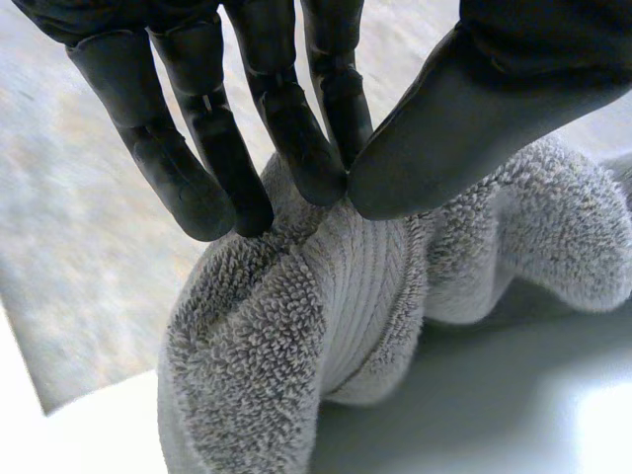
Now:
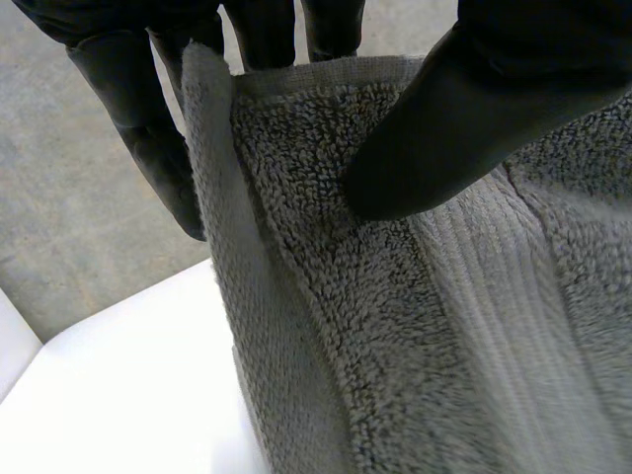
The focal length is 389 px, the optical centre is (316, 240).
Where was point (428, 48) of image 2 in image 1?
hidden
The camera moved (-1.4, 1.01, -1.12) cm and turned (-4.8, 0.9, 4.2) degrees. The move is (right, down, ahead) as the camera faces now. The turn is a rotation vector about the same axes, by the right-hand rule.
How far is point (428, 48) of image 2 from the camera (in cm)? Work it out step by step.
Match in image 1: hidden, so can't triangulate
Depth by eye: about 74.5 cm
